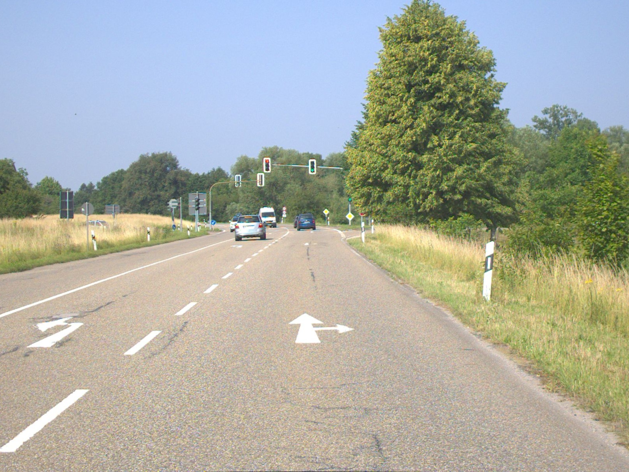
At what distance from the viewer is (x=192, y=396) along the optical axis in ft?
36.9

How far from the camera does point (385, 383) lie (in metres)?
11.9

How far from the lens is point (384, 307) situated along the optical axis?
21.2 m

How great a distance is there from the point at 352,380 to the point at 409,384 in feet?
1.92

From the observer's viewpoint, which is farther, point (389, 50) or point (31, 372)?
point (389, 50)

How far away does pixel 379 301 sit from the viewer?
22561mm

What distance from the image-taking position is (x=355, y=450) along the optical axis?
28.2 ft

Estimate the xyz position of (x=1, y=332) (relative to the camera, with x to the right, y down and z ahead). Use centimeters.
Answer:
(-406, 125, 1746)

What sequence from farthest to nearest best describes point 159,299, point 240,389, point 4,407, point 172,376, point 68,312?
point 159,299 > point 68,312 > point 172,376 > point 240,389 > point 4,407

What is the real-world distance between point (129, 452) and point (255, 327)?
9400mm

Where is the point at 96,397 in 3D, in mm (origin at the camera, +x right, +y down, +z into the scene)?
(-1801, 1319, 11109)

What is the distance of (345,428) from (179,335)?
302 inches

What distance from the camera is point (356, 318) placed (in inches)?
755

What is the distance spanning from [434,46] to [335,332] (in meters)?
61.2

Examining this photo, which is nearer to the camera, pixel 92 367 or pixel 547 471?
pixel 547 471

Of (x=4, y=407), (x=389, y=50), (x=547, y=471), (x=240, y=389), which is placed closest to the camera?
(x=547, y=471)

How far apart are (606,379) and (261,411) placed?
3.11 m

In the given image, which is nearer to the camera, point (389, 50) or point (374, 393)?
point (374, 393)

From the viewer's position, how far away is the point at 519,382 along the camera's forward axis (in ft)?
39.8

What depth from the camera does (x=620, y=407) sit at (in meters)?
10.1

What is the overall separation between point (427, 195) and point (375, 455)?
67.3 meters

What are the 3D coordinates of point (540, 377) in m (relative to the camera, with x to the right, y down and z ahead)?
(2.09, 1.30, 12.48)

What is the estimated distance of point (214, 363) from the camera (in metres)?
13.8
